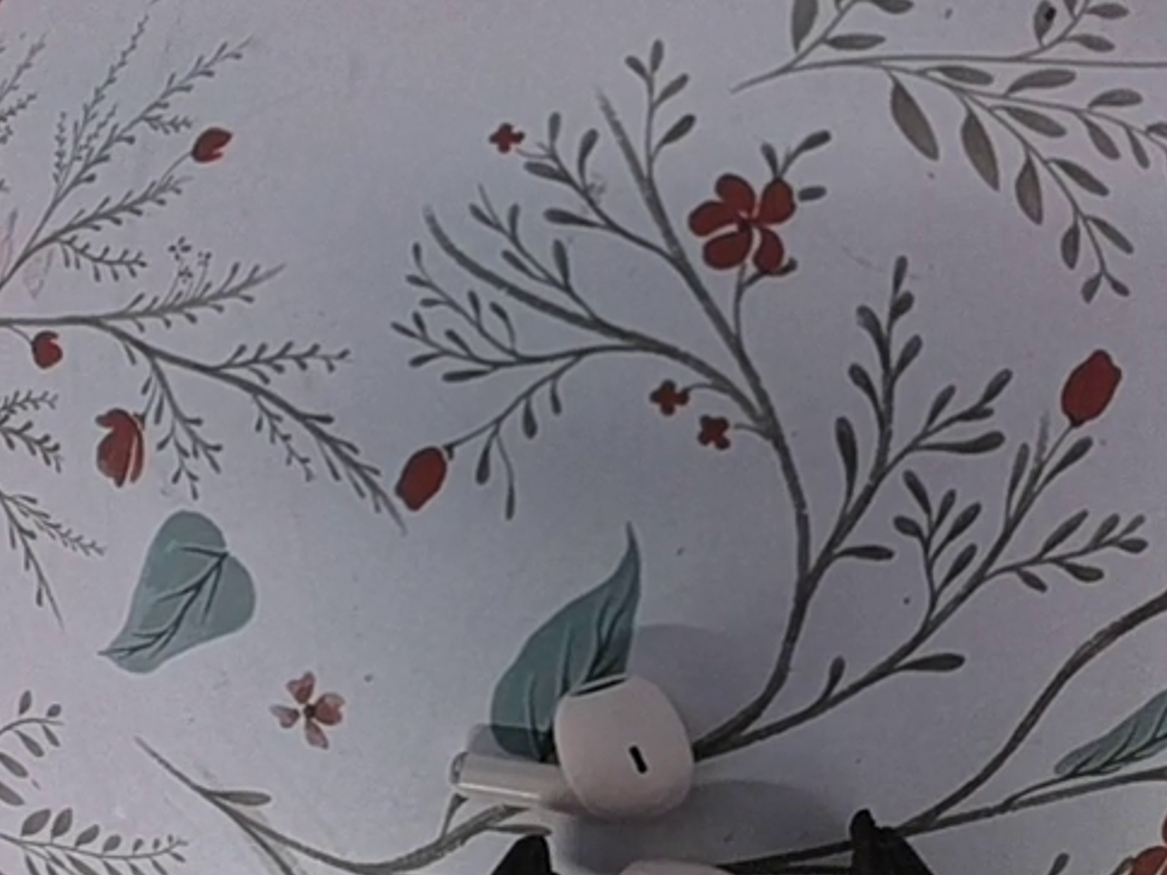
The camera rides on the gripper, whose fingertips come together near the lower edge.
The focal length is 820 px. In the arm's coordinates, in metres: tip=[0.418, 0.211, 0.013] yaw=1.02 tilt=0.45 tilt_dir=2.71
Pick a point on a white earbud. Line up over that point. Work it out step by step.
White earbud: pixel (620, 736)
Where the gripper would land: (705, 868)
Error right in the image ~ -0.008 m
Error up in the image ~ 0.021 m
Image right, in the arm's axes = (cos(yaw), sin(yaw)) = (cos(1.02), sin(1.02)) = (0.523, 0.852)
Image up, in the arm's axes = (-sin(yaw), cos(yaw)) = (-0.852, 0.523)
Move = error right * image right + error up * image up = -0.008 * (0.523, 0.852) + 0.021 * (-0.852, 0.523) = (-0.022, 0.004) m
Target = tip + move = (0.418, 0.211) + (-0.022, 0.004) = (0.396, 0.215) m
Length of the move = sqrt((-0.022)**2 + 0.004**2) = 0.022 m
Lined up before moving (within 0.02 m)? 0.022 >= 0.02, so no
